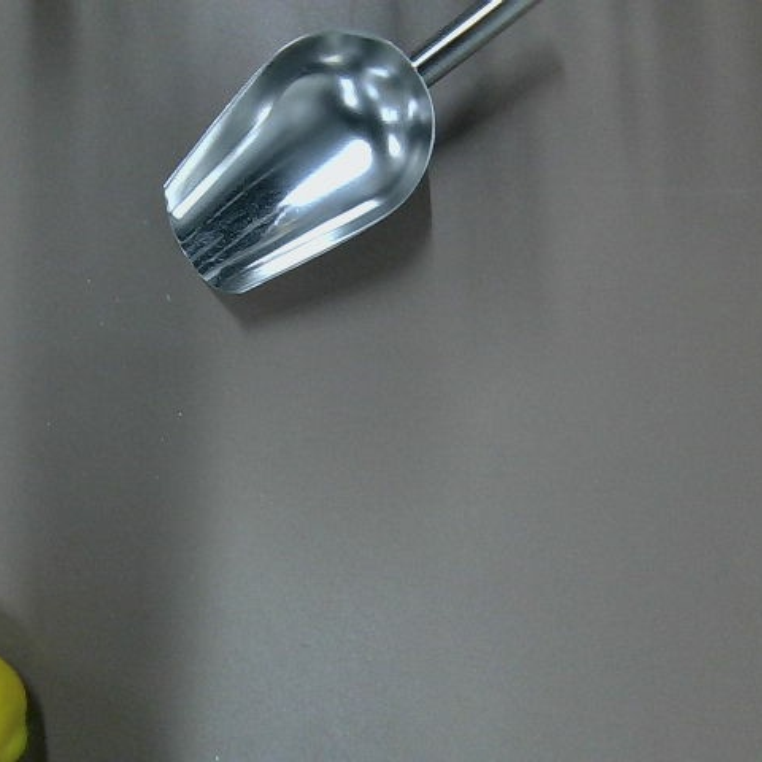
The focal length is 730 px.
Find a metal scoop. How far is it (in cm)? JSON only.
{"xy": [300, 159], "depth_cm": 36.2}
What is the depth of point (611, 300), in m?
0.386
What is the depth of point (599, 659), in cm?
38.2
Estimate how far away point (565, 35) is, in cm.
39.0
